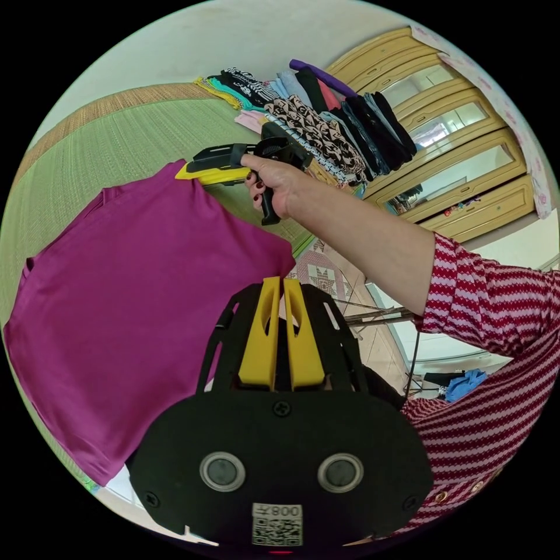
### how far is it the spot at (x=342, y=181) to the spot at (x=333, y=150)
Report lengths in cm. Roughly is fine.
12cm

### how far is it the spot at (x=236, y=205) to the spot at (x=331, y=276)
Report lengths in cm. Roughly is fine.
134cm

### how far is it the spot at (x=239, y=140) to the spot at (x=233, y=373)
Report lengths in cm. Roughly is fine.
68cm

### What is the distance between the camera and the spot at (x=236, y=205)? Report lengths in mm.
358mm

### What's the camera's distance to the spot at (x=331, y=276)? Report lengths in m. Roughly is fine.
1.55m

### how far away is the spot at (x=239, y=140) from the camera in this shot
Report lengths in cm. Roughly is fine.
44cm

